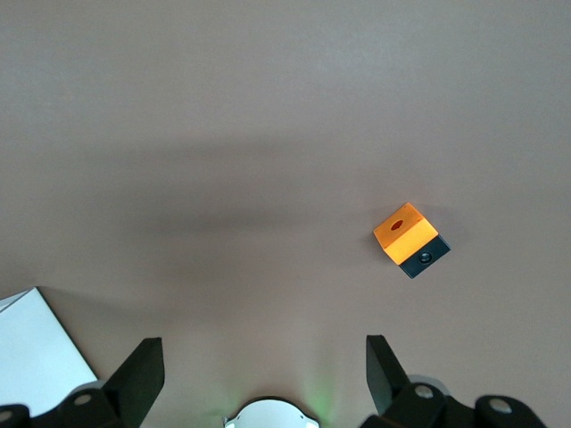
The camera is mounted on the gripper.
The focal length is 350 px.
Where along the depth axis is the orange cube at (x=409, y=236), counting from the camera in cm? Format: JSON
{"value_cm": 47.5}
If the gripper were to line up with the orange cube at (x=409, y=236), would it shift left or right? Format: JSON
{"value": "right"}
